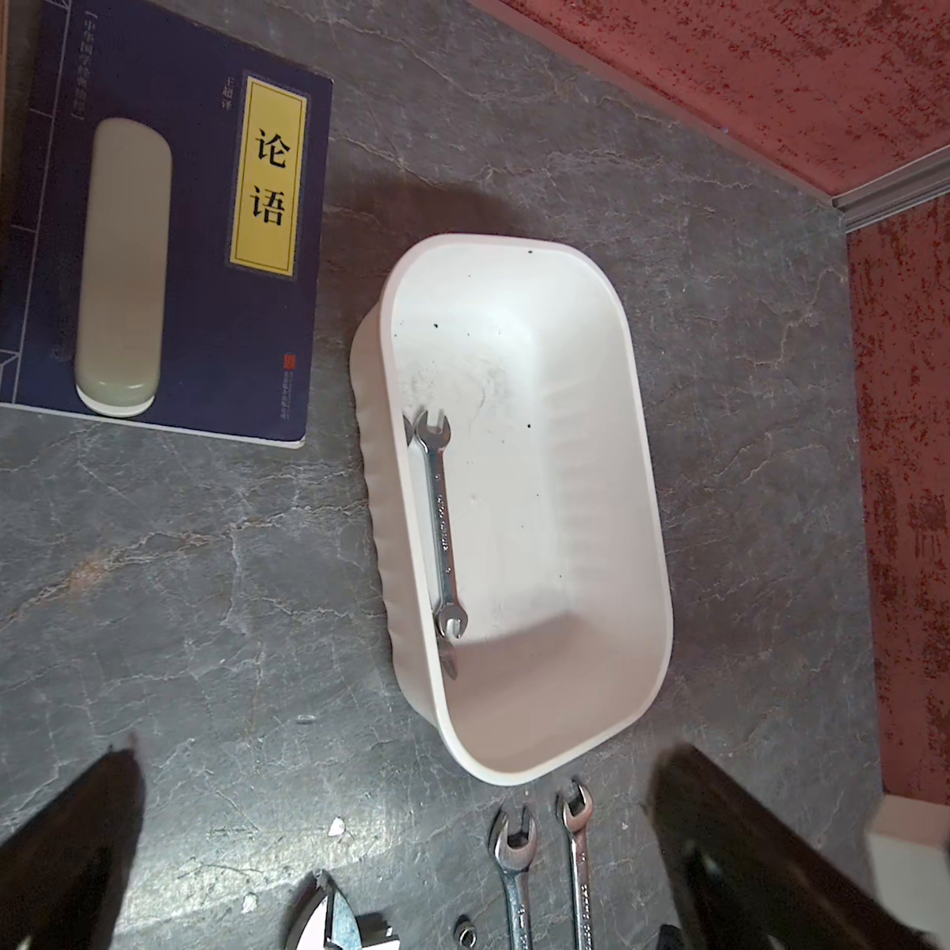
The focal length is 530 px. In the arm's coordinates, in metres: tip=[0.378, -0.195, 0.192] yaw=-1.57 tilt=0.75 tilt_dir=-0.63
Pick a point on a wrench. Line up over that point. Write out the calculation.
Wrench: at (511, 849)
Spot straight below the gripper: (213, 628)
Offset right in the image ~ 0.176 m
Offset up in the image ~ -0.134 m
Image right, in the arm's axes = (cos(yaw), sin(yaw)) = (cos(-1.57), sin(-1.57)) = (0.001, -1.000)
Image up, in the arm's axes = (-sin(yaw), cos(yaw)) = (1.000, 0.001)
Move = offset right * image right + offset up * image up = 0.176 * (0.001, -1.000) + (-0.134) * (1.000, 0.001) = (-0.134, -0.176) m
Target = tip + move = (0.378, -0.195) + (-0.134, -0.176) = (0.244, -0.371) m
Length of the move = sqrt((-0.134)**2 + (-0.176)**2) = 0.221 m
Lined up already (within 0.02 m)? 0.221 >= 0.02, so no
